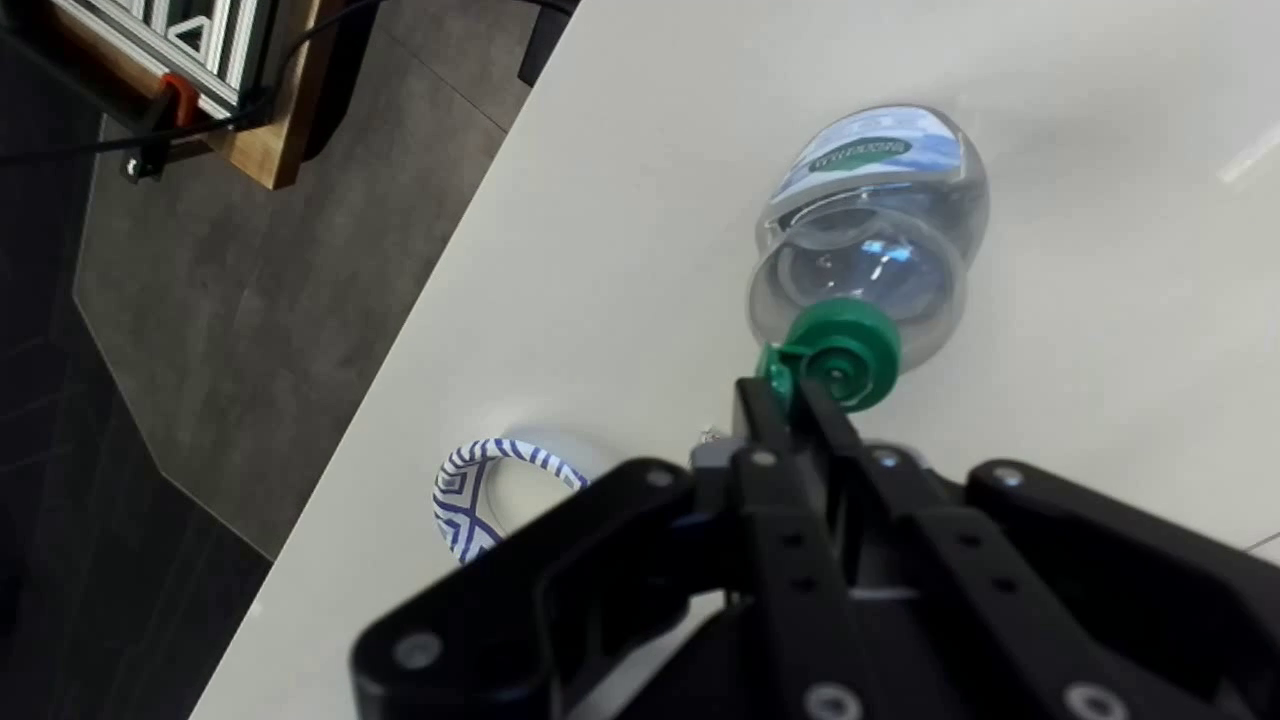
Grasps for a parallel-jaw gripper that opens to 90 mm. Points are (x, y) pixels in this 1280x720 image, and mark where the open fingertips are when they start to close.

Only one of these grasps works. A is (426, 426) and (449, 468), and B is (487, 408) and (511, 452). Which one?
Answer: B

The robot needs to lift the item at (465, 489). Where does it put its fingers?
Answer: [[459, 426], [503, 470]]

